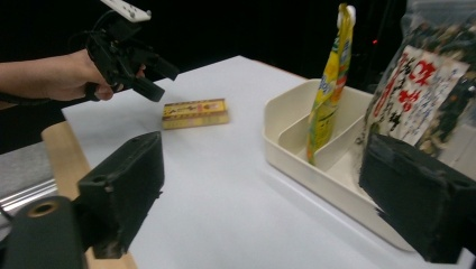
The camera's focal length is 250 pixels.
Question: I need the length of the small yellow-brown box at (202, 112). Reply in plain English.
Answer: At full length, the small yellow-brown box at (202, 112) measures close to 116 mm.

